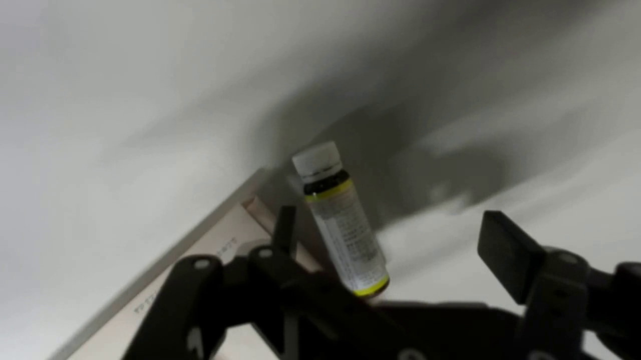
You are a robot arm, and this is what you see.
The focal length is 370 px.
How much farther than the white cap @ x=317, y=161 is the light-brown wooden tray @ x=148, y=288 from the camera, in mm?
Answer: 35 mm.
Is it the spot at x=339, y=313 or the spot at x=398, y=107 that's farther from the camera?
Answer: The spot at x=398, y=107.
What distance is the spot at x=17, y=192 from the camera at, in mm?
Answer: 192 mm.
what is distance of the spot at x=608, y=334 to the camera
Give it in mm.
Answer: 114 mm.
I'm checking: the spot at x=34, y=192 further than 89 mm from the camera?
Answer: Yep.
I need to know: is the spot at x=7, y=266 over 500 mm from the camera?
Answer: Nope.
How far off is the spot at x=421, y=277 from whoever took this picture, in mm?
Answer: 205 mm.
